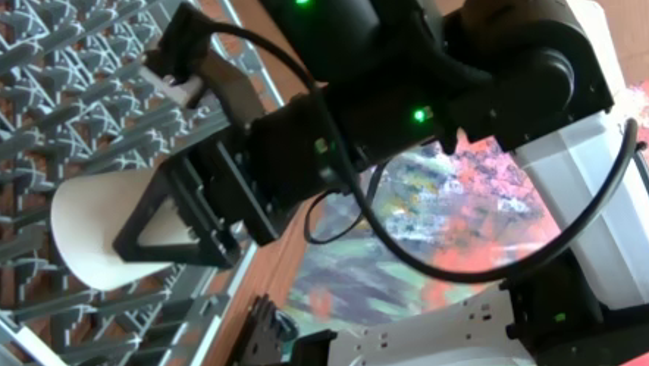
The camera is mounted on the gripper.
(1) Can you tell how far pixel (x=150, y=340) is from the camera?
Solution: 0.452 metres
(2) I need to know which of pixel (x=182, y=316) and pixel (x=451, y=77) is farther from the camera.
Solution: Pixel (x=182, y=316)
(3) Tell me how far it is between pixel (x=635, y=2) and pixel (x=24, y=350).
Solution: 0.900 metres
